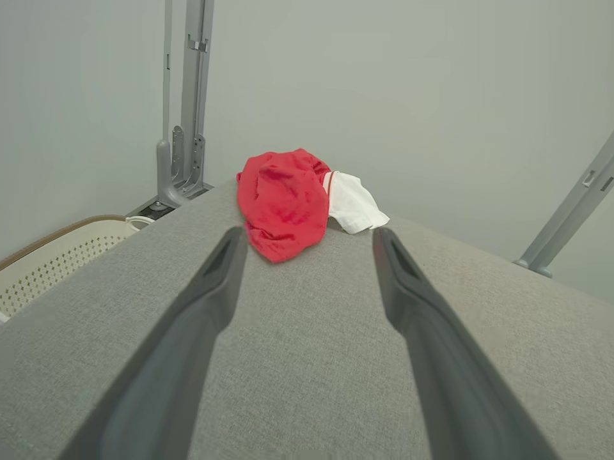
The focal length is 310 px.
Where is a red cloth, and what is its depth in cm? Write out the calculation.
Location: (282, 193)
Edges: (240, 207), (328, 204)
Size in pixels = √((328 − 240)² + (207 − 204)²) = 88 px
Physical size ≈ 11.3 cm
Depth = focal length × physical size / size in pixels = 310 × 11.3 / 88 = 39.8 cm
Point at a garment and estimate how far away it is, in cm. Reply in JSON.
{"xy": [355, 213], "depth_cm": 42.6}
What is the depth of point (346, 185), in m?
0.471
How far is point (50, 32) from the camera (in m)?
0.438
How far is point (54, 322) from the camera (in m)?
0.249
